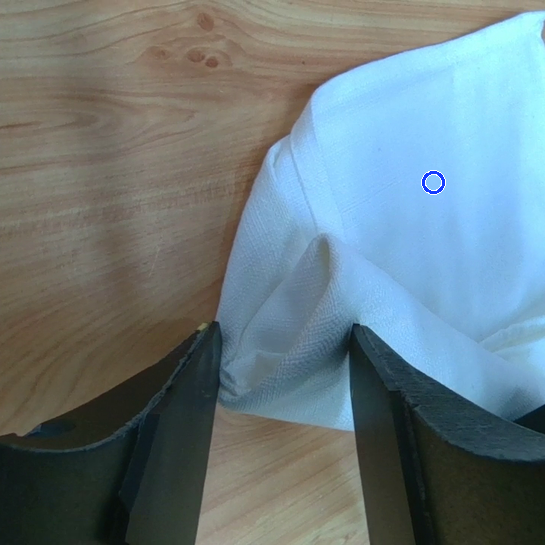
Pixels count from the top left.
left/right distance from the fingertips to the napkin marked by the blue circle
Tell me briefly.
Should be 0.063 m right.
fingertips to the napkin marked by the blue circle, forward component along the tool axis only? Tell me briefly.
Approx. 0.086 m.
